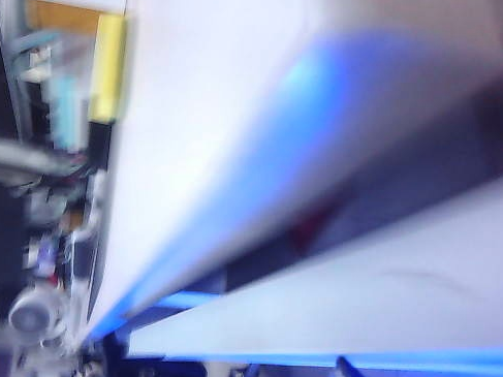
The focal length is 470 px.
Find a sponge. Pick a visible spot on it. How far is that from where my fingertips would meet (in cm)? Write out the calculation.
Where the fingertips would meet: pixel (148, 363), depth ≈ 9.6 cm
Sponge: pixel (108, 65), depth ≈ 50.7 cm
Forward = object depth − fingertip depth = 50.7 − 9.6 = 41.1 cm
Right of the fingertips ≈ -8.0 cm
Down from the fingertips ≈ -16.1 cm
Straight-line distance = √(forward² + right² + down²) = √(41.1² + (-8.0)² + (-16.1)²) = 44.9 cm
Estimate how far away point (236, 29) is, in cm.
8.7
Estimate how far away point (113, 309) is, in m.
0.330
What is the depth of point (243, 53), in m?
0.080
